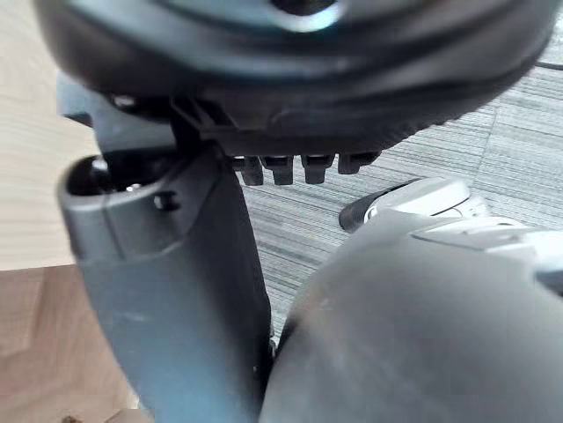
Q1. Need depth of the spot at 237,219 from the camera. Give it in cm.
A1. Close to 6.7 centimeters.

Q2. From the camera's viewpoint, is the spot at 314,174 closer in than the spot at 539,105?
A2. Yes.

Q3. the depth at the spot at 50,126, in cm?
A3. The spot at 50,126 sits about 33.7 centimeters away.

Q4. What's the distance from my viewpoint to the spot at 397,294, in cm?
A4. Approximately 7.1 centimeters.

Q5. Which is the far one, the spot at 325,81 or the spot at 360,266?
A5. The spot at 360,266 is the farther one.

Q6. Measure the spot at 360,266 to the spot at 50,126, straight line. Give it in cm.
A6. approx 43.0 centimeters

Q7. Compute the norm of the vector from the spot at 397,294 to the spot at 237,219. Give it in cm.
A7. Straight line: 4.7 centimeters.

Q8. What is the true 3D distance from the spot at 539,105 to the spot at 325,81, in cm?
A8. That's roughly 68.0 centimeters.

